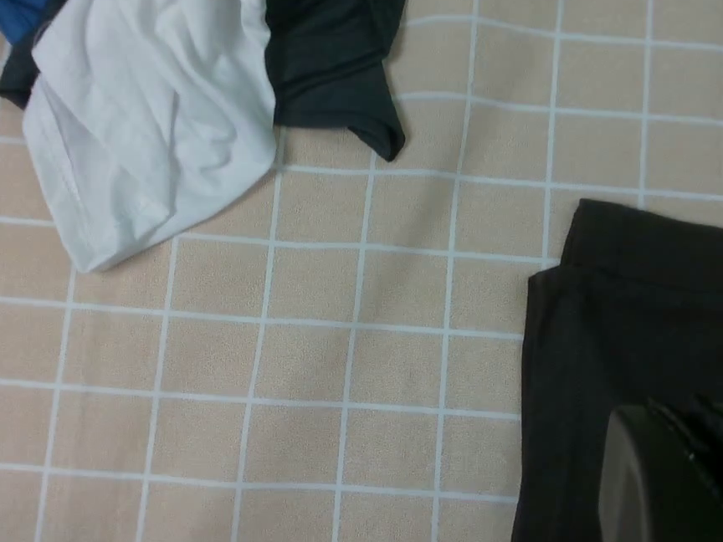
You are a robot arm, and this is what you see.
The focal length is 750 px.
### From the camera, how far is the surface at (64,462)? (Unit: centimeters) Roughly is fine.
37 cm.

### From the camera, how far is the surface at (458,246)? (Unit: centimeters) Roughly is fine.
38 cm.

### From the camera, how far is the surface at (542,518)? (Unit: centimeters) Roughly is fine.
36 cm.

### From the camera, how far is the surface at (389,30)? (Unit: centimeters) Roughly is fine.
39 cm.

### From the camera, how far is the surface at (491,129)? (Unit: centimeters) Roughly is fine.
39 cm.

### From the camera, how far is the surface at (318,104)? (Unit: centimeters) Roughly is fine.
38 cm.

